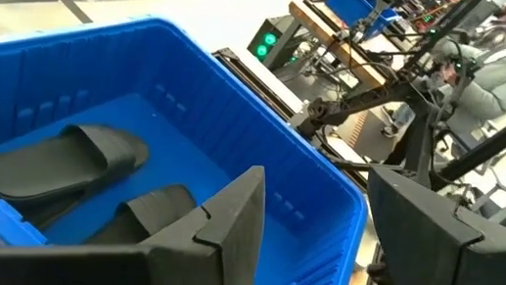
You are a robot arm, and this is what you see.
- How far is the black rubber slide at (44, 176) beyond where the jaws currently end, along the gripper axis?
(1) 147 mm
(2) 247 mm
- 2
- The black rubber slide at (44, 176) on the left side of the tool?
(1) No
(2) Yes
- 2
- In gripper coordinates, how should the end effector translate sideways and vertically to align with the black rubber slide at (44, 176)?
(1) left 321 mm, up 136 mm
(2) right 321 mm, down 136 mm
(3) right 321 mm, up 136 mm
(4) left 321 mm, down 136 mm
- 4
